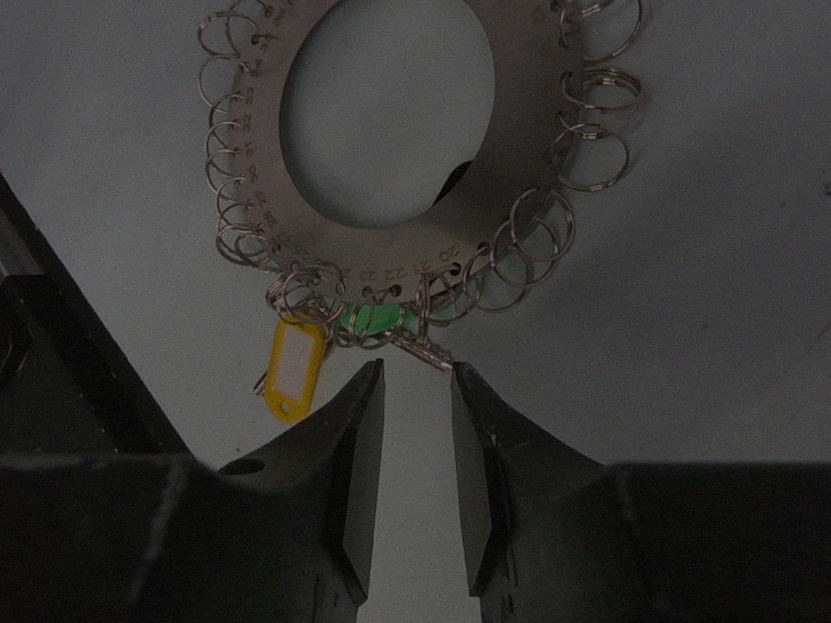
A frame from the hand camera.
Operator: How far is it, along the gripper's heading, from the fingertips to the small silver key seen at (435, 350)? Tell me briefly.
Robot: Close to 2.8 cm.
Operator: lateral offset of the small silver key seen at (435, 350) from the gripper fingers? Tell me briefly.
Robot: 0.6 cm right, roughly.
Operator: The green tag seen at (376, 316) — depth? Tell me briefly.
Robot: Depth: 19.7 cm.
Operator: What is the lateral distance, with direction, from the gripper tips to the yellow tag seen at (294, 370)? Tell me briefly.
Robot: From here, 5.2 cm left.
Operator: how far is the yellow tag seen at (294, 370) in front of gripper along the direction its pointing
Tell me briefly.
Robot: About 3.6 cm.
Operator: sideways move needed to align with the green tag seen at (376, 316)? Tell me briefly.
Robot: Around 1.6 cm left.
